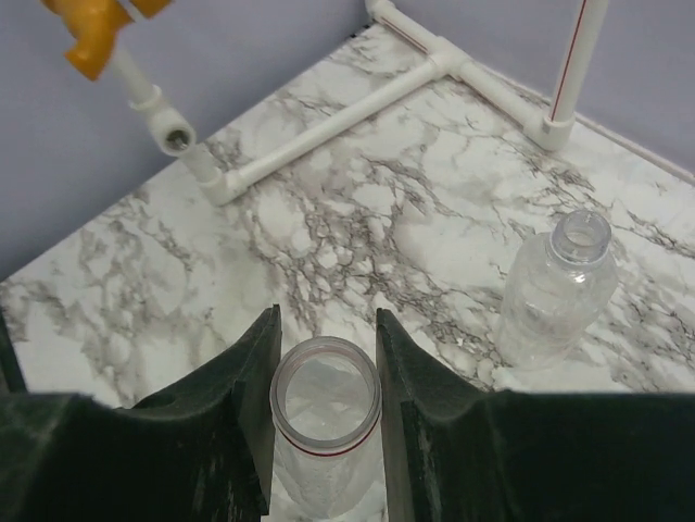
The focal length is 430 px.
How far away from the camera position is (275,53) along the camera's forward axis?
2.140ft

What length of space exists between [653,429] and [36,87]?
63.3cm

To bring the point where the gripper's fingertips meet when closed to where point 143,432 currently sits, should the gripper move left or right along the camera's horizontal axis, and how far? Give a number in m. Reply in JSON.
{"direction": "left", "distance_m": 0.018}

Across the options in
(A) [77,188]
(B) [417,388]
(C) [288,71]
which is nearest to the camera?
(B) [417,388]

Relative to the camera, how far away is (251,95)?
67.0 cm

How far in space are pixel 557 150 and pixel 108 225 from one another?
59.4 cm

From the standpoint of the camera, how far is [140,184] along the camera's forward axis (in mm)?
645

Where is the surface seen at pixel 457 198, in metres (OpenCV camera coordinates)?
(0.125, -0.077, 0.500)

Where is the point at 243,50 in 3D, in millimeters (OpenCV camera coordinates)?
(-156, -311, 616)

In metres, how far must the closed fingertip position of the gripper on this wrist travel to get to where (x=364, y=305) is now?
0.31

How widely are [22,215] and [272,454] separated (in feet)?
2.03

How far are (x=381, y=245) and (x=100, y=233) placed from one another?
1.284 ft

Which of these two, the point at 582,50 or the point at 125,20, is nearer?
the point at 125,20

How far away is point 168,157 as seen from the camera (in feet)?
2.12

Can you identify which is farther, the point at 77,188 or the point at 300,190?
the point at 77,188

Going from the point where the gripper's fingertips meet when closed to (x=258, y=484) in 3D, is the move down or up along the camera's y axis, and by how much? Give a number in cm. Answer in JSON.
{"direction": "down", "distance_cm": 3.3}

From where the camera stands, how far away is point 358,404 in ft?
0.40

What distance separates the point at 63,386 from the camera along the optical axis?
0.48m

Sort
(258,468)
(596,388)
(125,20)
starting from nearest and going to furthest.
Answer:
(258,468) < (125,20) < (596,388)

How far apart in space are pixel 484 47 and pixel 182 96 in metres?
0.43

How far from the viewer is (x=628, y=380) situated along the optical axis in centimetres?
37.7

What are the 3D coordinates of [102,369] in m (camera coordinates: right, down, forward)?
(-0.283, 0.120, 0.481)

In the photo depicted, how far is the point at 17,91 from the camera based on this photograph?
0.48 metres

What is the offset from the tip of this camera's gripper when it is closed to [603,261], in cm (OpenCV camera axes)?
(14.6, -2.1, 8.6)

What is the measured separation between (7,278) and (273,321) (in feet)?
2.17

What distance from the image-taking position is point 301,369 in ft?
0.42

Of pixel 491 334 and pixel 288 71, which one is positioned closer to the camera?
pixel 491 334
